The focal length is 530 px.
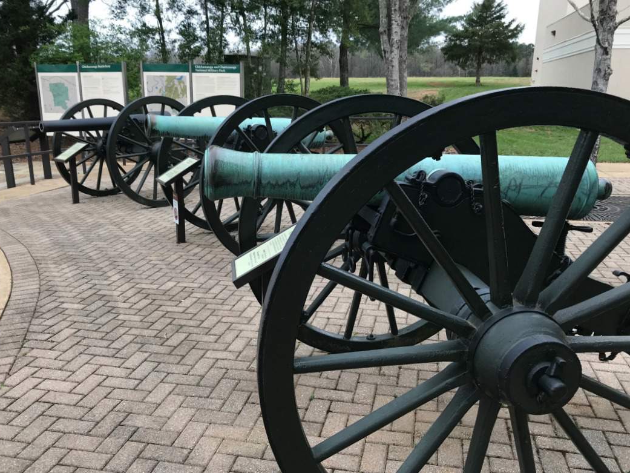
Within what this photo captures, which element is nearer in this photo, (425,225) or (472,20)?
(425,225)

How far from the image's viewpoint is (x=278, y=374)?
1.56 m

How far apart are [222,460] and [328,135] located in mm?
5108

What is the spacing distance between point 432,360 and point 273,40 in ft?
69.0

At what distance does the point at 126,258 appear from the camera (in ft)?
19.0

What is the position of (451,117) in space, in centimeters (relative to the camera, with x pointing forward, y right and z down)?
(146, 38, -33)

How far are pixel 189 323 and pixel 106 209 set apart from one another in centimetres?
497

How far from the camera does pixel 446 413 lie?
1706 millimetres

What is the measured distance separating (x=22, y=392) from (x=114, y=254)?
298 cm

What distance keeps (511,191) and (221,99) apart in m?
5.14

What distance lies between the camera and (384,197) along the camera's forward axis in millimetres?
2175

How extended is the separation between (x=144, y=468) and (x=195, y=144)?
6.57 m

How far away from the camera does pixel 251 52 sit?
21.1m

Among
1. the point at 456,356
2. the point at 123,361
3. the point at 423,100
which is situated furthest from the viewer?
the point at 423,100

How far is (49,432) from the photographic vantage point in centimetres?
272

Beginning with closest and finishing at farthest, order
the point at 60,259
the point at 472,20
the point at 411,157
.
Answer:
1. the point at 411,157
2. the point at 60,259
3. the point at 472,20

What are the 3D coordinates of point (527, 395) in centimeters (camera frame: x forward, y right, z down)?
(160, 64, 48)

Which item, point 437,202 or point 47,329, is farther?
point 47,329

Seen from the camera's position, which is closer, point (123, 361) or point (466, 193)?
point (466, 193)

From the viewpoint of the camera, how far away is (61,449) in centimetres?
257

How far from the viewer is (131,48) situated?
64.4 feet

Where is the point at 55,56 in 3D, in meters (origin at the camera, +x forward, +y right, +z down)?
(16.20, -7.97, -5.52)

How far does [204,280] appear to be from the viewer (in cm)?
505
